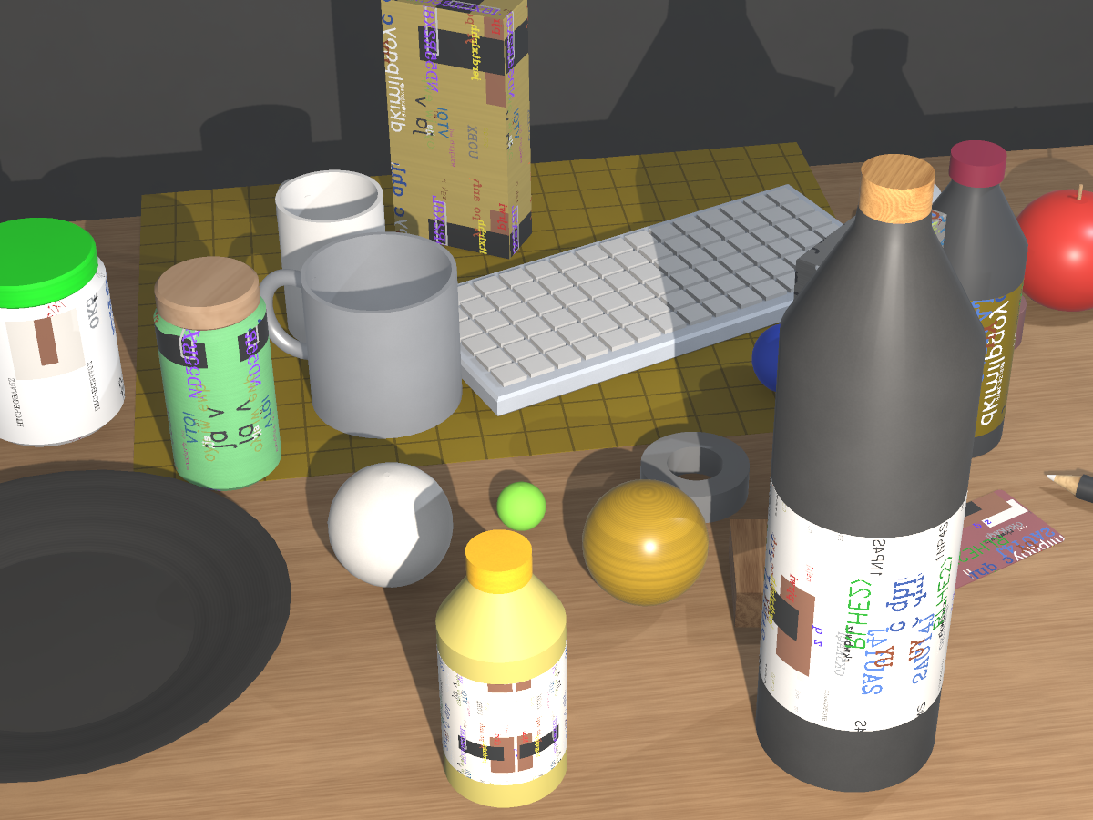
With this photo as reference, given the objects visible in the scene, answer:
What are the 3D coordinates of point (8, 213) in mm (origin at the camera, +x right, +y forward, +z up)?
(-457, 1768, 167)

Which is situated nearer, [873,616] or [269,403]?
[873,616]

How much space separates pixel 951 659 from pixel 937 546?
16.9cm

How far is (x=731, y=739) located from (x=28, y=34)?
3.124 ft

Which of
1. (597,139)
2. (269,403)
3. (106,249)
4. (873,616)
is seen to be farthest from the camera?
(597,139)

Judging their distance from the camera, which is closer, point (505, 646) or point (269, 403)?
point (505, 646)

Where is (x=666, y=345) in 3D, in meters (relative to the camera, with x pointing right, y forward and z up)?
(0.074, 1.285, 0.040)

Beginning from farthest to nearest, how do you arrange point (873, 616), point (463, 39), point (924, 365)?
point (463, 39)
point (873, 616)
point (924, 365)

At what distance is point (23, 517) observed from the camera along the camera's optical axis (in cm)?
115.2

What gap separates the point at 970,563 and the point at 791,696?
199 mm

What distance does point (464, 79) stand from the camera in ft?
4.367

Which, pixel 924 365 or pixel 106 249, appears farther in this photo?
pixel 106 249

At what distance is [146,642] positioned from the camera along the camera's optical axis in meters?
1.079

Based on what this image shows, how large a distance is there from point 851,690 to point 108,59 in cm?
98.8

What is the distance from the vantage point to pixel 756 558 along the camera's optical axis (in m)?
1.098

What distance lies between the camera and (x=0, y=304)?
116.9 cm

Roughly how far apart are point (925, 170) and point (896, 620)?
0.685 feet

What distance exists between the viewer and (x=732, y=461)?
3.858 feet

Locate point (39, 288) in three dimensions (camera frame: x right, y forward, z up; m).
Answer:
(-0.284, 1.166, 0.068)

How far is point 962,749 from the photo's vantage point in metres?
1.014

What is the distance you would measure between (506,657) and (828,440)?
0.176 metres

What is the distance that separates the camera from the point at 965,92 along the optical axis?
71.70 inches

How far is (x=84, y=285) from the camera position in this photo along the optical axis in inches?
46.75
